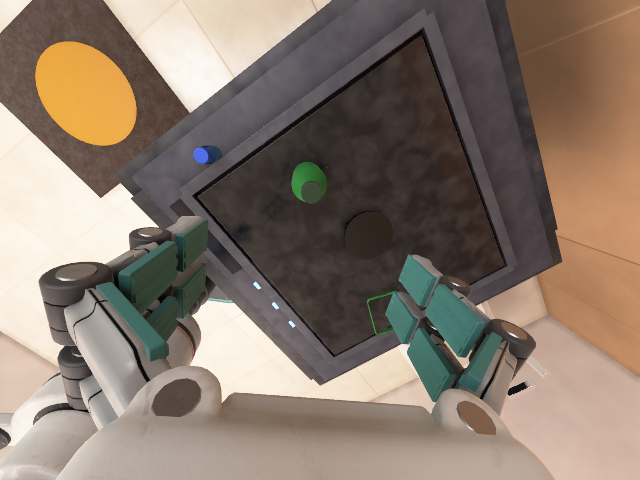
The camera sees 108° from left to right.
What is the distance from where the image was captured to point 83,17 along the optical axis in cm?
103.9

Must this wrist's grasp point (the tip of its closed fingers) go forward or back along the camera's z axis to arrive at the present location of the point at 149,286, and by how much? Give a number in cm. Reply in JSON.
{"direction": "back", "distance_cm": 6.4}

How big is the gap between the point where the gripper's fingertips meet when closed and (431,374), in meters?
0.08

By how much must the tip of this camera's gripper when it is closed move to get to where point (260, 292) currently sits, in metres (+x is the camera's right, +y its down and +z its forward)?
(-0.155, 0.124, 0.493)

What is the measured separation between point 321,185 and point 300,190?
0.118 ft

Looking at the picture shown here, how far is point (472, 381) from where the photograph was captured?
6.5 cm

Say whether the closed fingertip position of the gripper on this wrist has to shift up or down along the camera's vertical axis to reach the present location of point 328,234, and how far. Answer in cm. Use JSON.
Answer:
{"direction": "up", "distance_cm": 3.3}

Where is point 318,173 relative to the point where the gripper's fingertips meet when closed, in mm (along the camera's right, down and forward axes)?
(6, -132, 247)

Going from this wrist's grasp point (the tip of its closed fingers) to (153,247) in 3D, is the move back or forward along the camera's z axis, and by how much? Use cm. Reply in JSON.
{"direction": "back", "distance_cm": 5.8}

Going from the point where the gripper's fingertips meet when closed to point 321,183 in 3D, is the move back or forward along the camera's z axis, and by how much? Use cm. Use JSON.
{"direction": "forward", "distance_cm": 24.0}

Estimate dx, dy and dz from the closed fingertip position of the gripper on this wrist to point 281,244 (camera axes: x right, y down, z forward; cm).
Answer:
(-8.4, -0.9, 41.5)

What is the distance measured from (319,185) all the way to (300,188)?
4.2cm

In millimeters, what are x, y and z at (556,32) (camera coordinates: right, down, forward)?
(842, -739, 832)

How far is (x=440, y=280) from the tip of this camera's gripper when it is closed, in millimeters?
75

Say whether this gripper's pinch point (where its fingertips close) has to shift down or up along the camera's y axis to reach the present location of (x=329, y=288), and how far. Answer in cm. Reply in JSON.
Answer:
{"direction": "down", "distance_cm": 10.8}

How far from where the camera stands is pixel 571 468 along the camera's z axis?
1.28 m

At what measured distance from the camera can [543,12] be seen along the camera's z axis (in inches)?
32.81

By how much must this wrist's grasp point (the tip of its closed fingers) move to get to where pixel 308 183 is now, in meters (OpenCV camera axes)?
(-0.008, -0.102, 0.193)

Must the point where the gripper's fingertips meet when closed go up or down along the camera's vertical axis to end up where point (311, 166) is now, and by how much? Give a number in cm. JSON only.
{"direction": "up", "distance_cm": 14.7}

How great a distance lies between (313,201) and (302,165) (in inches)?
4.74
